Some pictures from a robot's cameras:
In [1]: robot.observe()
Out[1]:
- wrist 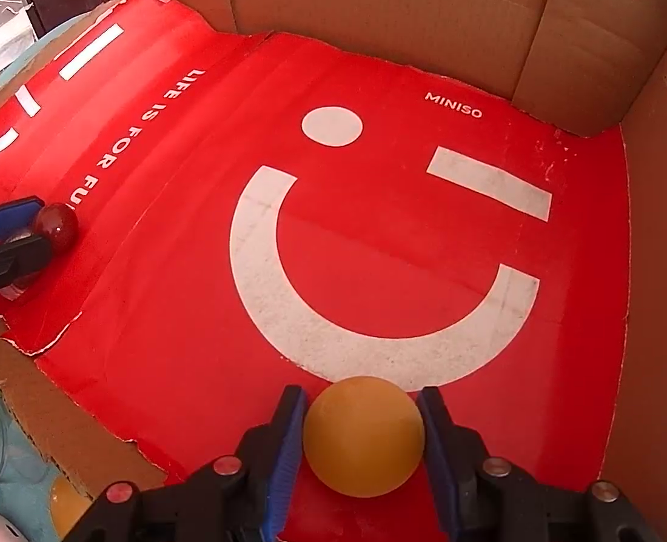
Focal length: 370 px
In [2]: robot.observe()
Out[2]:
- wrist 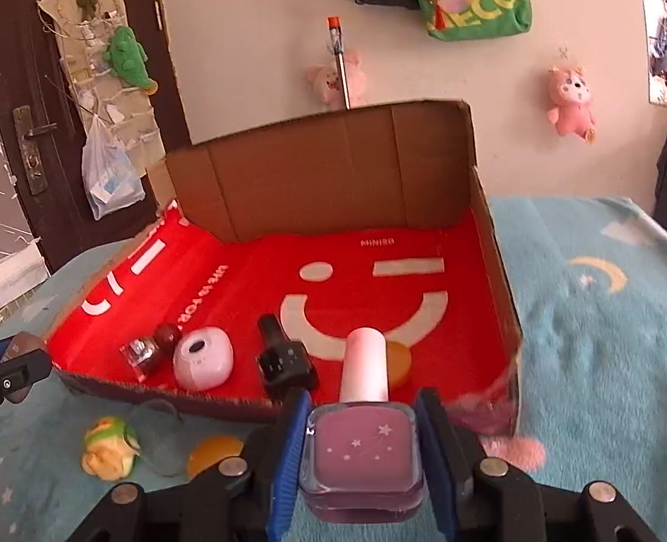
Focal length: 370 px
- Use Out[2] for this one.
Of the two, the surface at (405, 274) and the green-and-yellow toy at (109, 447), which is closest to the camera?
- The green-and-yellow toy at (109, 447).
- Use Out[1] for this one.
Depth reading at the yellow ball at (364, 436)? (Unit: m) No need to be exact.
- 0.10 m.
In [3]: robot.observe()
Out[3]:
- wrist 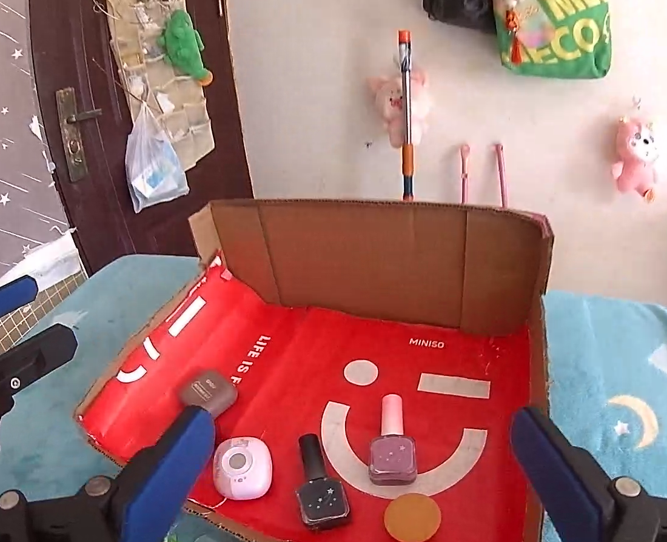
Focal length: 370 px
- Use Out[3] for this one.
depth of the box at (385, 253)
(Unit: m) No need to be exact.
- 0.35 m.
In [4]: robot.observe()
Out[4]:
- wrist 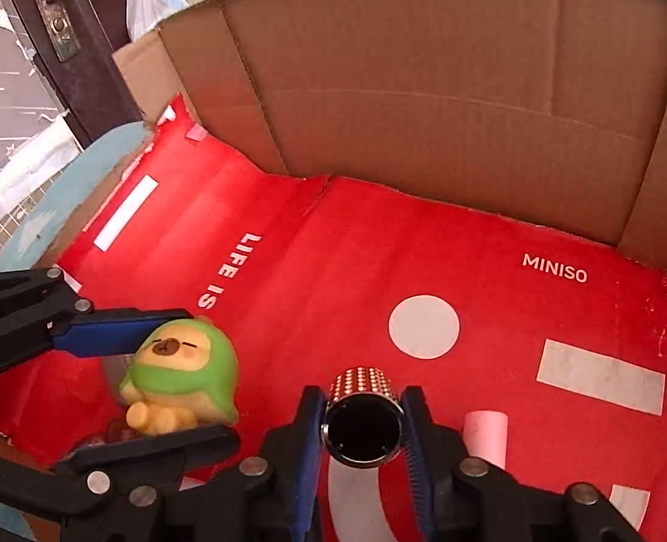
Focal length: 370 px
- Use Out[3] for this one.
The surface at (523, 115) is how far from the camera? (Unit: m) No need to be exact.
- 0.95 m.
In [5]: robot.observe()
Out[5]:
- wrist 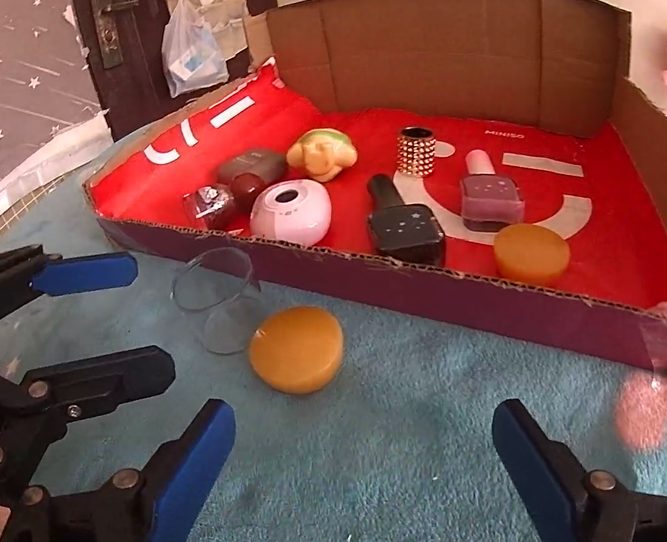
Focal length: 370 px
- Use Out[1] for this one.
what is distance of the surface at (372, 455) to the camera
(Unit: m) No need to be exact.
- 0.09 m.
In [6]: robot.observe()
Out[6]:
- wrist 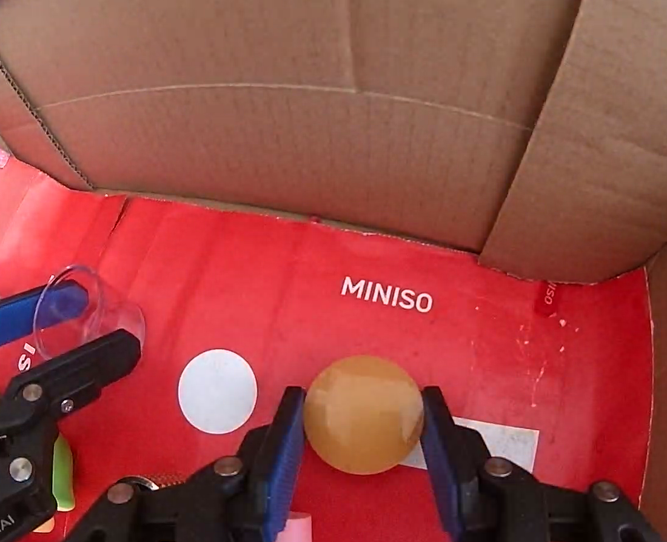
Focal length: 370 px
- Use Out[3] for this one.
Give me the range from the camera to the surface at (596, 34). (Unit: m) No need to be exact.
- 0.62 m.
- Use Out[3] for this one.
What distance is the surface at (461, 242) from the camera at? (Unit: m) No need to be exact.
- 0.32 m.
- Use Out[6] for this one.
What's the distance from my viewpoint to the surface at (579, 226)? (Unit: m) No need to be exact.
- 0.10 m.
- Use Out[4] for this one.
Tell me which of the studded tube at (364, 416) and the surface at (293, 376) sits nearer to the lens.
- The studded tube at (364, 416).
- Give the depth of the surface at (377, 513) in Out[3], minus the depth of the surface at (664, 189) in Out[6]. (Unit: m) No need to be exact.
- 0.14 m.
